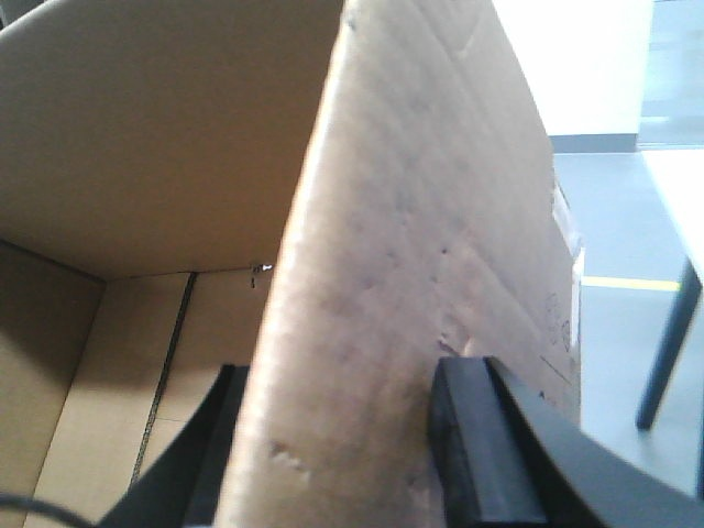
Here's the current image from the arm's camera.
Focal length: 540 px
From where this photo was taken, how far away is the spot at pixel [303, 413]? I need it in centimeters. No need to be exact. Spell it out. Eight centimetres.
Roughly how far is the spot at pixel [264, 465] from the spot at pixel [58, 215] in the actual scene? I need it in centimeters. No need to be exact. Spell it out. Thirty-six centimetres.
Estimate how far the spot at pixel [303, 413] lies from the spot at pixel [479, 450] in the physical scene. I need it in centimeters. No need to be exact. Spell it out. Three centimetres.
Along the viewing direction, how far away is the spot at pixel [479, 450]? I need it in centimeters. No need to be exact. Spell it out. Eight centimetres.
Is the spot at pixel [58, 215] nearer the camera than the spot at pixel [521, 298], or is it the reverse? The spot at pixel [521, 298].
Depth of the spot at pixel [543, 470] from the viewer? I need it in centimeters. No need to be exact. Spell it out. Seven centimetres.
